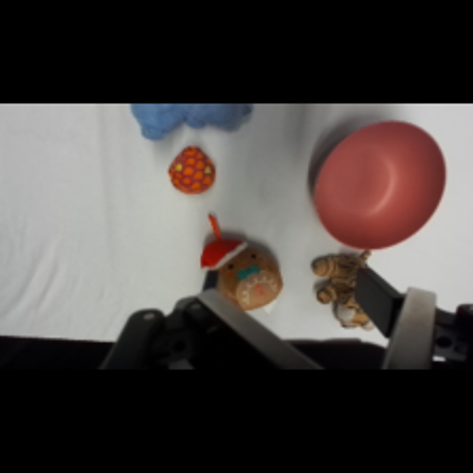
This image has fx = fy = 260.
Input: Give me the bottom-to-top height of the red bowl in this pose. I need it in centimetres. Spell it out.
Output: six centimetres
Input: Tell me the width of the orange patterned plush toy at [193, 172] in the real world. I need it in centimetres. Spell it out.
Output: six centimetres
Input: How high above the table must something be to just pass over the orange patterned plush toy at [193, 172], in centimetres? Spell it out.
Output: five centimetres
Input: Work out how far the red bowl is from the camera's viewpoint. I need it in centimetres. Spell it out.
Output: thirty-nine centimetres
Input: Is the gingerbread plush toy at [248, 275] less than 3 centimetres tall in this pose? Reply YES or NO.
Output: NO
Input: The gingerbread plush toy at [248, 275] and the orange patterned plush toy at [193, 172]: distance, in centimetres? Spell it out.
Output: seventeen centimetres
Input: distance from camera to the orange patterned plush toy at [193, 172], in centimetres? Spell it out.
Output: thirty-five centimetres
